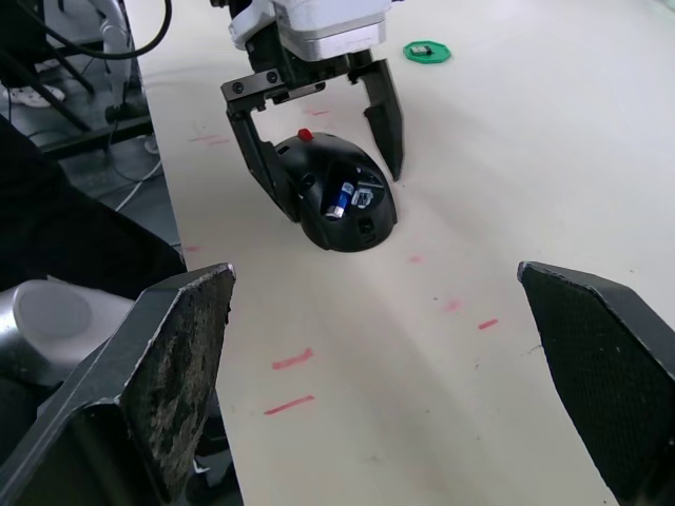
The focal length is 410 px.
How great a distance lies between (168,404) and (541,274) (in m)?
0.080

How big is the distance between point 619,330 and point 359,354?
0.140m

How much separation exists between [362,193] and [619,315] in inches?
7.16

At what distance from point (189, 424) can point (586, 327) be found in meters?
0.074

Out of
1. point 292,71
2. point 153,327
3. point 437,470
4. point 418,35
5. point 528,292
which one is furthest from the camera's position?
point 418,35

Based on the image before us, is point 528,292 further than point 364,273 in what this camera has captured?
No

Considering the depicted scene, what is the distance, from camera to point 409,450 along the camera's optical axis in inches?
6.57

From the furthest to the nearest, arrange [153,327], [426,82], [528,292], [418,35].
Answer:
[418,35], [426,82], [528,292], [153,327]

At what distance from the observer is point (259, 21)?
0.664ft

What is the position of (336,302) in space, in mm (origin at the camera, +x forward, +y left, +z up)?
(218, 1, -27)

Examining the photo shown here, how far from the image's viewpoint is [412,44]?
435mm

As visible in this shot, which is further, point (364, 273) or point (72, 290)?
point (72, 290)

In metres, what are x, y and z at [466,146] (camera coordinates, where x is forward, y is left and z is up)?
(0.310, -0.096, 0.079)

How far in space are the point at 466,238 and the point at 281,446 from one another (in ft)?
0.508

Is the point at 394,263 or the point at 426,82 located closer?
the point at 394,263

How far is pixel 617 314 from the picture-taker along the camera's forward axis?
0.068 meters

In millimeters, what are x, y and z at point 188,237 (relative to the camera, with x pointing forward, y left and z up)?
(250, 91, 8)

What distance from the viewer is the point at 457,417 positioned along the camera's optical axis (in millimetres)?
175

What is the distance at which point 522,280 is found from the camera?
0.103 metres

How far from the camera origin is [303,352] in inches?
7.80

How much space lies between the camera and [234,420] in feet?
0.580

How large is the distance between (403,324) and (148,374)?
0.160m

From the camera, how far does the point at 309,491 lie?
15.8cm
